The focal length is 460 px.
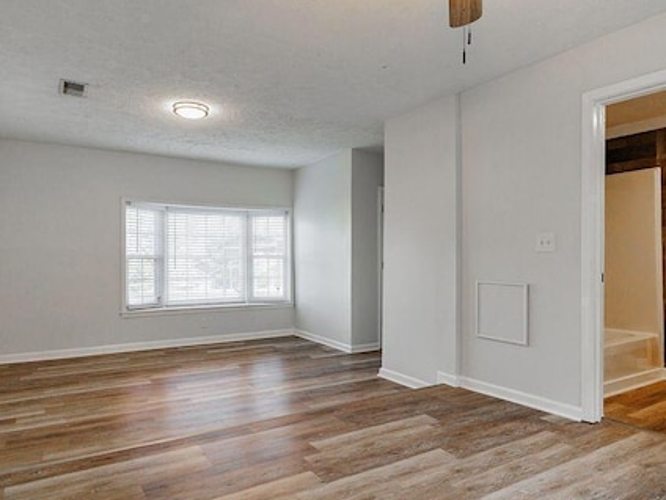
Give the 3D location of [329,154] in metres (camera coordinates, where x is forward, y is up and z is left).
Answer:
(5.93, 1.21, 0.06)

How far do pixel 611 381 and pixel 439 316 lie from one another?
151 cm

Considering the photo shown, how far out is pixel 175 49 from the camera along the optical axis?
2.94m

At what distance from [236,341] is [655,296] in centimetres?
473

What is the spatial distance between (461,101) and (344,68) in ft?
3.59

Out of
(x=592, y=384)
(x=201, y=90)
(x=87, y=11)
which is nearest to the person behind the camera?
(x=87, y=11)

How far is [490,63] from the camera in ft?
10.7

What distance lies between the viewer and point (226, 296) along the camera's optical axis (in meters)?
6.40

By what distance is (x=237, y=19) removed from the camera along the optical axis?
8.56 ft

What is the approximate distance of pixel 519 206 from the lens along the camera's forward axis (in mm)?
3387

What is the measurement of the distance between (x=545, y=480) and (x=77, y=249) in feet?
17.1

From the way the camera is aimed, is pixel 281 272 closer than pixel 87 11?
No

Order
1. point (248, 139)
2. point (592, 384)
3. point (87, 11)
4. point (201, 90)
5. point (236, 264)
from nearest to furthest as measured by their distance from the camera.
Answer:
point (87, 11) < point (592, 384) < point (201, 90) < point (248, 139) < point (236, 264)

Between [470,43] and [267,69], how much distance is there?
4.49 ft

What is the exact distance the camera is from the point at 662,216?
4396 mm

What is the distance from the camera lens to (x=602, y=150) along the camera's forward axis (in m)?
2.99

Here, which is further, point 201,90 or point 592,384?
point 201,90

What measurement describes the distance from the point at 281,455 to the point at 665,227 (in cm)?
406

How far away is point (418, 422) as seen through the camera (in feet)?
9.86

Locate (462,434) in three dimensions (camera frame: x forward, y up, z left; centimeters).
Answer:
(280, -111, -77)

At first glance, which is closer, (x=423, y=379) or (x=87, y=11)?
(x=87, y=11)

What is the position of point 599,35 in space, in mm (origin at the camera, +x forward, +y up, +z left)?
(2896, 1302, -1610)

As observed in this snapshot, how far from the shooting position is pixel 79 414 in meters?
3.34
